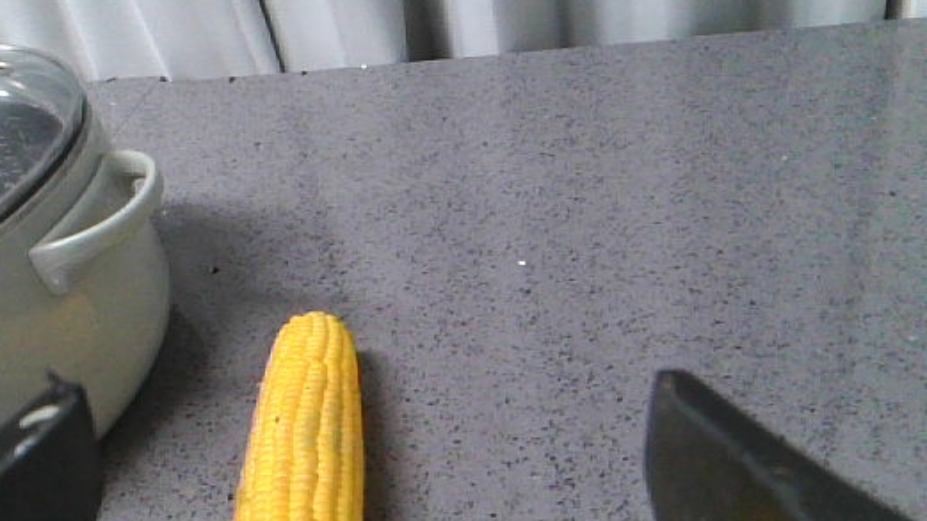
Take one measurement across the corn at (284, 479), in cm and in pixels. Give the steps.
Real span ~ 4.6 cm
Opposite edges: (241, 479), (362, 479)
Span in pixels = 362 - 241 = 121 px
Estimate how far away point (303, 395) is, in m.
0.357
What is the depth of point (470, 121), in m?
0.599
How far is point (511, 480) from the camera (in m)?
0.359
